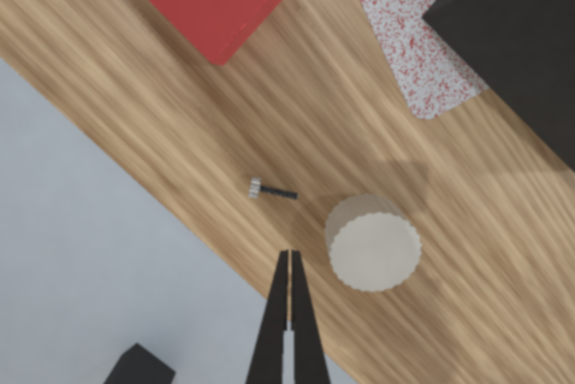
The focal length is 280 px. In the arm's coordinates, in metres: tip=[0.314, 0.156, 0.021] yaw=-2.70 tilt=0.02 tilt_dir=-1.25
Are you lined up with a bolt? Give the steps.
Bolt: pixel (270, 189)
Where the gripper would land: (290, 183)
Gap right in the image: about -0.013 m
Gap up in the image: about 0.000 m
Image right, in the arm's axes = (cos(yaw), sin(yaw)) = (cos(-2.70), sin(-2.70)) = (-0.904, -0.427)
Image up, in the arm's axes = (-sin(yaw), cos(yaw)) = (0.427, -0.904)
Move = gap right * image right + gap up * image up = -0.013 * (-0.904, -0.427) + 0.000 * (0.427, -0.904) = (0.012, 0.006) m
Goal = tip + move = (0.314, 0.156) + (0.012, 0.006) = (0.326, 0.162) m
Distance to move = sqrt(0.012^2 + 0.006^2) = 0.013 m
Lined up (within 0.02 m)? 0.013 < 0.02, so yes
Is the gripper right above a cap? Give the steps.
Cap: pixel (371, 243)
Where the gripper would land: (290, 183)
Gap right in the image: about 0.051 m
Gap up in the image: about -0.028 m
Image right, in the arm's axes = (cos(yaw), sin(yaw)) = (cos(-2.70), sin(-2.70)) = (-0.904, -0.427)
Image up, in the arm's axes = (-sin(yaw), cos(yaw)) = (0.427, -0.904)
Move = gap right * image right + gap up * image up = 0.051 * (-0.904, -0.427) + (-0.028) * (0.427, -0.904) = (-0.058, 0.004) m
Goal = tip + move = (0.314, 0.156) + (-0.058, 0.004) = (0.256, 0.160) m
Distance to move = sqrt((-0.058)^2 + 0.004^2) = 0.058 m
Lined up (within 0.02 m)? 0.058 >= 0.02, so no
